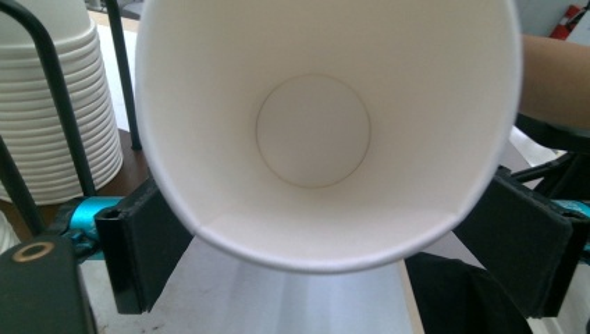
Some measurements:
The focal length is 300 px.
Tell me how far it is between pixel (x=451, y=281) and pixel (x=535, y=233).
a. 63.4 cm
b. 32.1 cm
b

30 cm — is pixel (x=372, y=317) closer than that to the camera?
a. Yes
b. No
a

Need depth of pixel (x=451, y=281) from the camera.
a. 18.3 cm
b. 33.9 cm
b

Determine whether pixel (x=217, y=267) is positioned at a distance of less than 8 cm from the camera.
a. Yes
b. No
b

